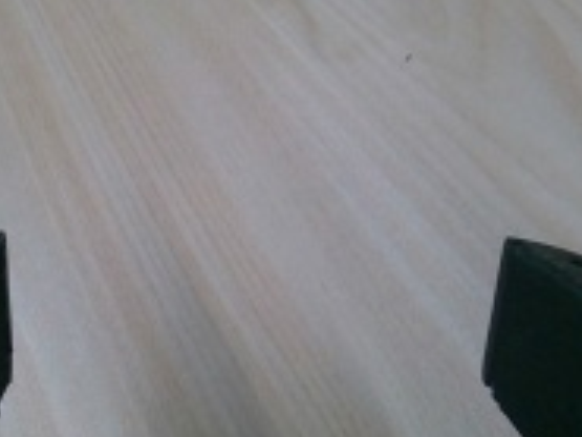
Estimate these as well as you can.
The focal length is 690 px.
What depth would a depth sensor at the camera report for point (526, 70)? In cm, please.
18.1 cm
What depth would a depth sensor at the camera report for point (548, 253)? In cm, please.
9.6 cm
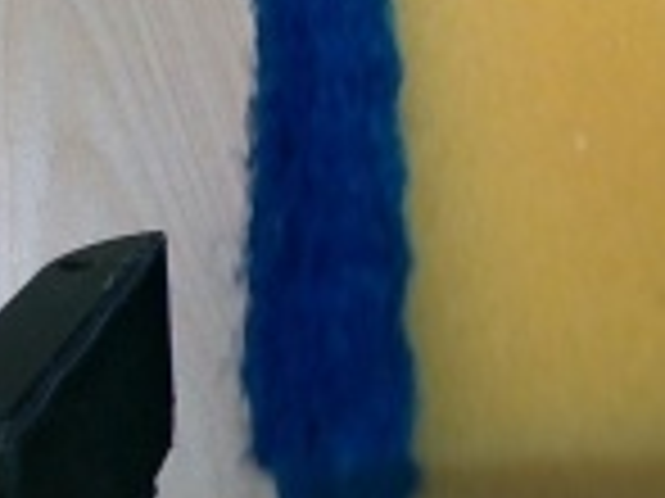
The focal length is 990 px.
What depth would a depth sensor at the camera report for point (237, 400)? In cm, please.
16.2 cm
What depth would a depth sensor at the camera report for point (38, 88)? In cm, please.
18.8 cm
